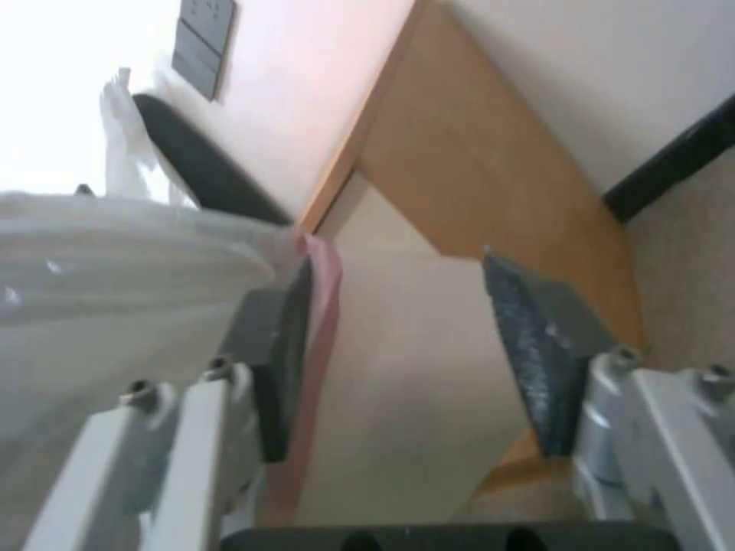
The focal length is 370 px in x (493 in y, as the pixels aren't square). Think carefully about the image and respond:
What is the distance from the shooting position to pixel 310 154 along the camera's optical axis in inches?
29.40

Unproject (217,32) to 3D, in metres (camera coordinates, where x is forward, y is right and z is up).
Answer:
(0.660, -0.272, 0.325)

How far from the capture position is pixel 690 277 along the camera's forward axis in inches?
19.19

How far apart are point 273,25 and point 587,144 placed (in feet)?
1.755

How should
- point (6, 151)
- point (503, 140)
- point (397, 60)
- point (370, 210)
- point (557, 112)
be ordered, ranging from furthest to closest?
point (6, 151), point (557, 112), point (503, 140), point (397, 60), point (370, 210)

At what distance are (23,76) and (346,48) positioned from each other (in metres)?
0.811

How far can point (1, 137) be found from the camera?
1005mm

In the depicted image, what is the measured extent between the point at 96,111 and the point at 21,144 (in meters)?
0.486

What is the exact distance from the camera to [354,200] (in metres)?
0.341

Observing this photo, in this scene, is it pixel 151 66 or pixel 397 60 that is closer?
pixel 397 60

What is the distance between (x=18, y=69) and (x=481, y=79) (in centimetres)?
103.4

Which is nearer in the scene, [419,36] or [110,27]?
[419,36]

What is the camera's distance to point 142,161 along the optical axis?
74.5cm

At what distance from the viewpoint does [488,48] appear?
55.1 centimetres

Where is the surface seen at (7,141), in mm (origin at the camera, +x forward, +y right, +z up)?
(1007, -988, 271)

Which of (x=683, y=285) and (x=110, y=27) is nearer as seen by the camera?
(x=683, y=285)

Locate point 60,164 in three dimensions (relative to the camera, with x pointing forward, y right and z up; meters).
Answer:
(0.995, -0.837, 0.222)

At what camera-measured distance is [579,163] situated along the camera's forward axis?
23.74 inches

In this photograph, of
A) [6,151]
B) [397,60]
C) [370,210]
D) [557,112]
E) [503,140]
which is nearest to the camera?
[370,210]

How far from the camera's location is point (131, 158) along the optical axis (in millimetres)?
738

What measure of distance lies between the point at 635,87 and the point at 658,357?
0.937 feet

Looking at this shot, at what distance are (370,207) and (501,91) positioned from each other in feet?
1.015

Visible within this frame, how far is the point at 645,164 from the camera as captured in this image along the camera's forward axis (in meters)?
0.575
